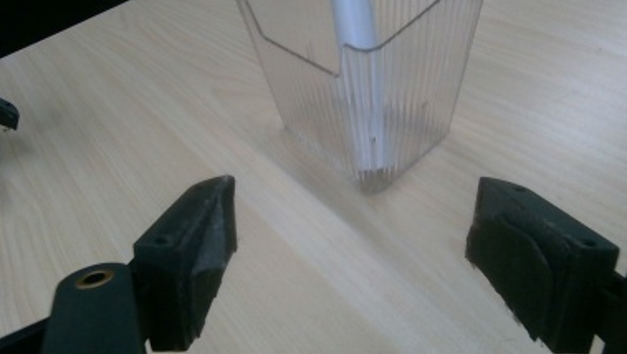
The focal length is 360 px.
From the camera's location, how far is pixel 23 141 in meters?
0.320

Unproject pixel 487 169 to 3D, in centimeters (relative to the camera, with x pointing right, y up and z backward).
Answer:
(11.1, 0.5, -22.7)

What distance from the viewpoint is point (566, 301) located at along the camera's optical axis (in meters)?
0.066

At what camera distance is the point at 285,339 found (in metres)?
0.182

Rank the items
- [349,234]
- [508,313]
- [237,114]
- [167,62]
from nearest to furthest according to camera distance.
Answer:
[508,313]
[349,234]
[237,114]
[167,62]

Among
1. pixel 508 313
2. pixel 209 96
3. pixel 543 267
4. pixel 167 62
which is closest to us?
pixel 543 267

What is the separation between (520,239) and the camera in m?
0.076

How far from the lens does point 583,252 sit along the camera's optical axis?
0.063 metres

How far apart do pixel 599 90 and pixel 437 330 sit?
218 mm

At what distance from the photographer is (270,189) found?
243mm

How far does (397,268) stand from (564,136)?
0.485 feet

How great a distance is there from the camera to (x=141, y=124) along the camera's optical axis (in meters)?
0.308

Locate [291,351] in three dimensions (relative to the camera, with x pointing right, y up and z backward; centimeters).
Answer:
(-1.1, -8.7, -17.9)

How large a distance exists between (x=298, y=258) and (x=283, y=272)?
0.037 feet

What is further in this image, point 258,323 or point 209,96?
point 209,96

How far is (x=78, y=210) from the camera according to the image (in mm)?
259

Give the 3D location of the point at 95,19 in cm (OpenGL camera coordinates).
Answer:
(-28.4, 20.6, -46.8)

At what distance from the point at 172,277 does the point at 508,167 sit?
0.719 feet

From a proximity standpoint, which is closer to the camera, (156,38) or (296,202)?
(296,202)

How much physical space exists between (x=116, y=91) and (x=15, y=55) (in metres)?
0.198

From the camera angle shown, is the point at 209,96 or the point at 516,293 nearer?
the point at 516,293

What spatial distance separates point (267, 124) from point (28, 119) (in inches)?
9.41

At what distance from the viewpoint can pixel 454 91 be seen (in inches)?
8.47
